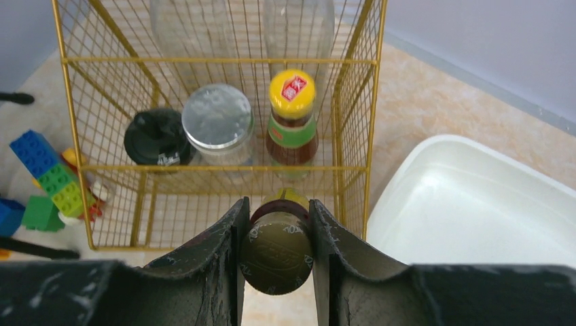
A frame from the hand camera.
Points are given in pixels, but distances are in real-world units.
distance pixel (449, 211) to pixel (496, 39): 256 mm
pixel (108, 217) distance from viewpoint: 393 mm
measured depth of pixel (555, 117): 460 mm
pixel (62, 250) depth value: 359 mm
pixel (100, 227) camera distance: 387 mm
